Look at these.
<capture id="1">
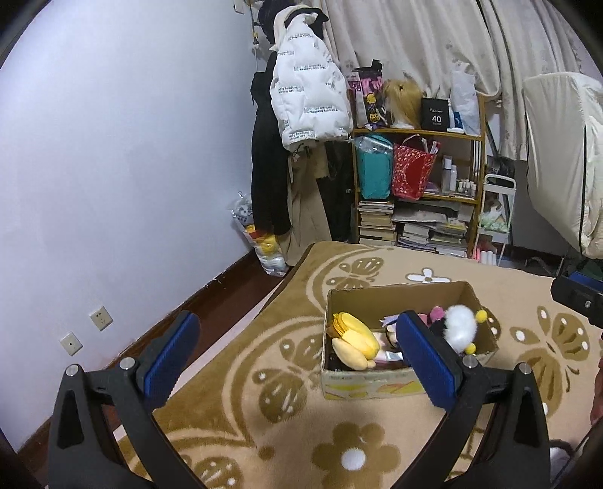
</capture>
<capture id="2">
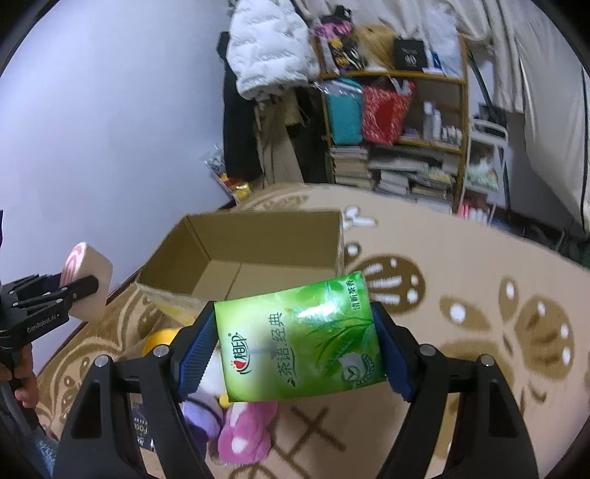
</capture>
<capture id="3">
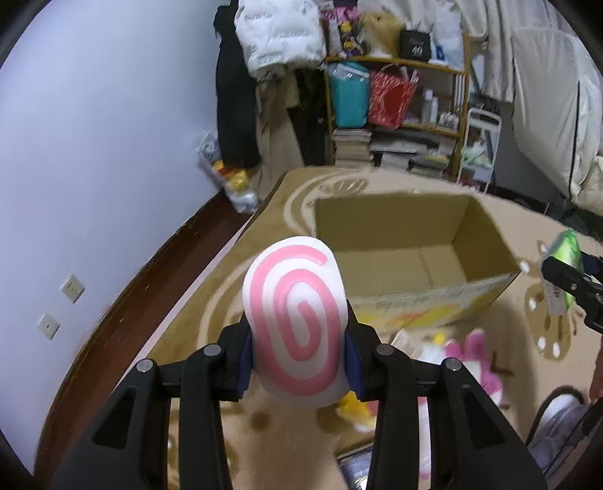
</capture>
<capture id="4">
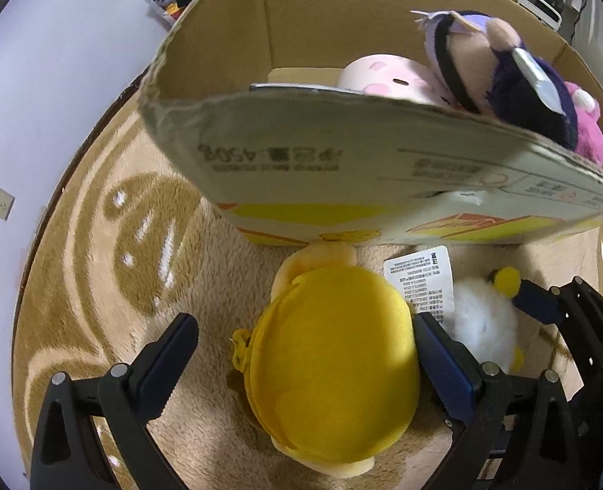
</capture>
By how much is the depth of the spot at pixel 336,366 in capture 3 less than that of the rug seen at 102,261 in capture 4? 53mm
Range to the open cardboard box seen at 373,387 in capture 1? 255mm
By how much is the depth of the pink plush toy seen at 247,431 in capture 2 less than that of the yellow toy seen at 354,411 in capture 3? 28mm
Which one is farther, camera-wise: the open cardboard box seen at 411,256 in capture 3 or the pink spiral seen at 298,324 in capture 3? The open cardboard box
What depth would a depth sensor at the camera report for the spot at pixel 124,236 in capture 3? 800mm
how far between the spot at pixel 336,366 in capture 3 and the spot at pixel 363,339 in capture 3 19mm
